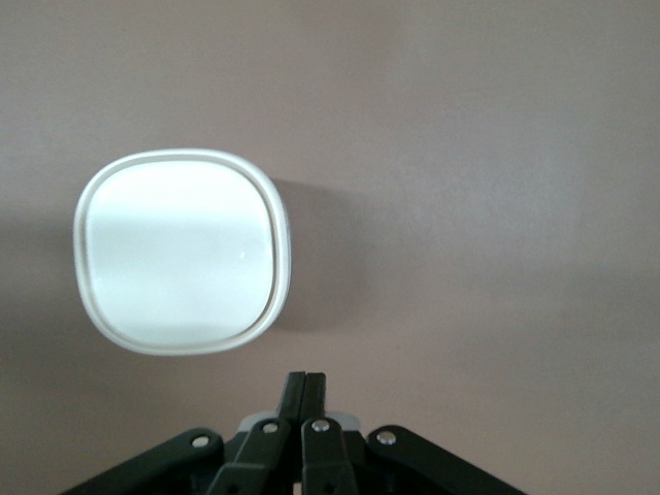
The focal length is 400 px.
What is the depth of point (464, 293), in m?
0.389
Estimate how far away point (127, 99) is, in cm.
35.4
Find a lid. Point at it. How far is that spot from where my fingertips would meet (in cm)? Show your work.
Where the fingertips would meet: pixel (309, 384), depth ≈ 15.5 cm
Lid: pixel (182, 252), depth ≈ 24.1 cm
Ahead = object depth − fingertip depth = 24.1 − 15.5 = 8.6 cm
Right of the fingertips ≈ -8.3 cm
Down from the fingertips ≈ -5.1 cm
Distance = √(ahead² + right² + down²) = √(8.6² + (-8.3)² + (-5.1)²) = 13.0 cm
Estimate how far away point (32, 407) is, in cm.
37.9
